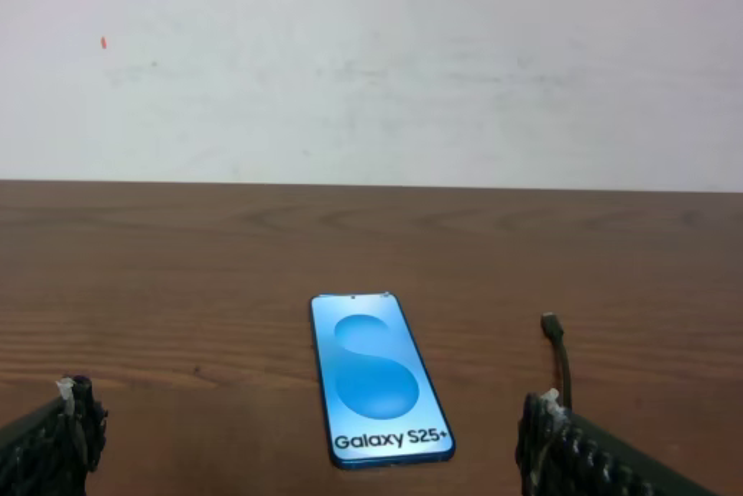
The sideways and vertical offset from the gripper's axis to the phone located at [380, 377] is 4 centimetres to the right and 14 centimetres down.
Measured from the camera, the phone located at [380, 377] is 32 centimetres away.
